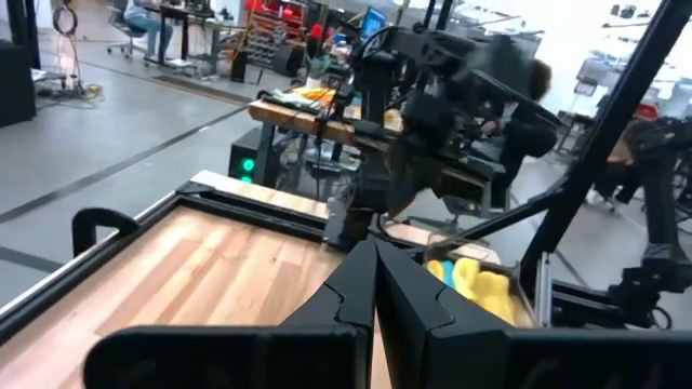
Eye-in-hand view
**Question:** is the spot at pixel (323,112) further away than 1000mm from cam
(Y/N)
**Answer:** Y

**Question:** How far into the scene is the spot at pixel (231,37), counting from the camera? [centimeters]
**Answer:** ~526.5cm

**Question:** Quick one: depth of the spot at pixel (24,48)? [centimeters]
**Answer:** ~286.3cm

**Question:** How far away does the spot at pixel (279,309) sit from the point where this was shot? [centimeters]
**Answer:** ~53.3cm

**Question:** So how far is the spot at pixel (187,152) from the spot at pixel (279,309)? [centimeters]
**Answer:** ~306.8cm

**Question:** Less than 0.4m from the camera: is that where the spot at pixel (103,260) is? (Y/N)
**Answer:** N

